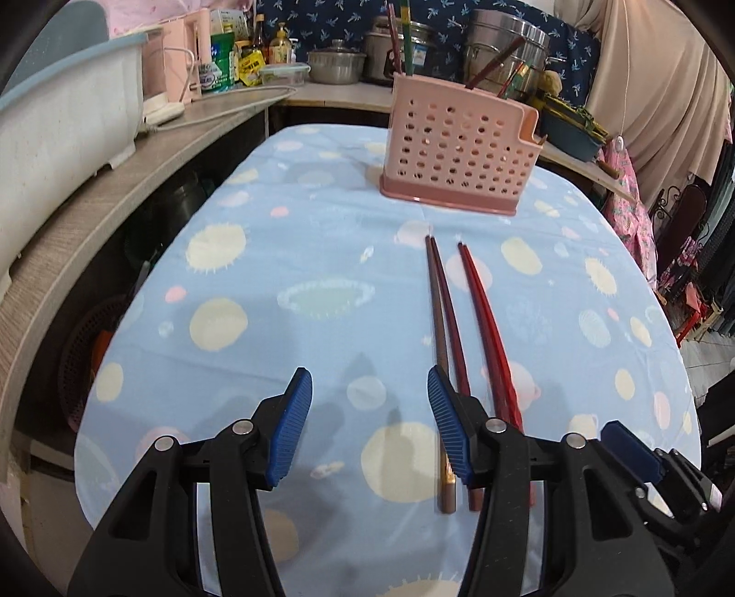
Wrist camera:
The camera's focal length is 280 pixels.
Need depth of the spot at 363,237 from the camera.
Roughly 265 millimeters from the viewpoint.
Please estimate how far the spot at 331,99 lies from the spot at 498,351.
approx 628 millimeters
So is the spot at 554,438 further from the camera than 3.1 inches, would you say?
Yes.
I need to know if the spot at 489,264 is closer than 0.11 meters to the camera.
No.
